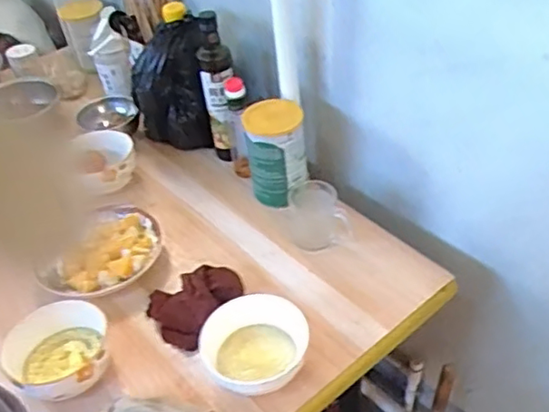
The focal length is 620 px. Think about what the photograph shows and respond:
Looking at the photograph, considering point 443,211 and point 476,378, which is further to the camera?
point 476,378

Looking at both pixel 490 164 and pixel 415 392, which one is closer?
pixel 490 164

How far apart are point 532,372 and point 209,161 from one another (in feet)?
2.264

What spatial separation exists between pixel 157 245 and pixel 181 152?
27.5cm

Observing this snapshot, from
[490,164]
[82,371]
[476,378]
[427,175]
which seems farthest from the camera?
[476,378]

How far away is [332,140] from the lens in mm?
1104

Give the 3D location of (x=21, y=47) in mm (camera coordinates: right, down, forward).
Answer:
(-489, -307, 1243)

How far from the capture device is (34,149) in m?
1.123

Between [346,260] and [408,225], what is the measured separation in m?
0.183

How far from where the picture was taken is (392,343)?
85.1cm

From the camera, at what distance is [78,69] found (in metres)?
1.276

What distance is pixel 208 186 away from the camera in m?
1.094

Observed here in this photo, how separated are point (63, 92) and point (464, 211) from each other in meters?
0.806

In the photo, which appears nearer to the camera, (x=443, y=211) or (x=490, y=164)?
(x=490, y=164)

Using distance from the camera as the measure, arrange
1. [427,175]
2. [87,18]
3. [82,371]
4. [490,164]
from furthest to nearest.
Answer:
[87,18]
[427,175]
[490,164]
[82,371]

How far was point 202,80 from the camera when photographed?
1.033 meters

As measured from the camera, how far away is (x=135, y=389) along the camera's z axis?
83.6 centimetres

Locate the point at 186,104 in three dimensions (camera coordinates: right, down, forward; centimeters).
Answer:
(-15.3, -17.7, 110.1)

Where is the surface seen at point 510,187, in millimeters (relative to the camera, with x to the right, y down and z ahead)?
(350, -28, 894)

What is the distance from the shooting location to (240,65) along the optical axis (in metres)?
1.082

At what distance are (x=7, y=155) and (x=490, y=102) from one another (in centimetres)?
80.4

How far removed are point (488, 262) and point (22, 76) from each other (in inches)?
38.21

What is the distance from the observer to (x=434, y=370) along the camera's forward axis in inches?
48.20
